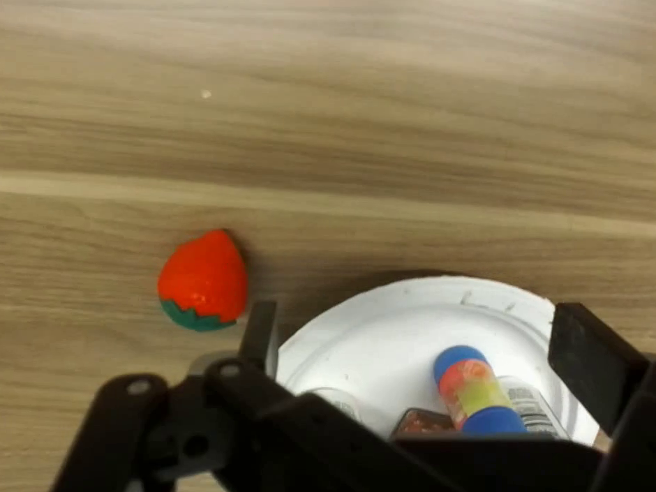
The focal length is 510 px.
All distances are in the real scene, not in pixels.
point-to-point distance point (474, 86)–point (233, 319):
16.2 cm
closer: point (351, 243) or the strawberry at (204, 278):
The strawberry at (204, 278)
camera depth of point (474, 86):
25.0 cm
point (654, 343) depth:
31.8 cm
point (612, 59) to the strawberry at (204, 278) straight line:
22.1 cm
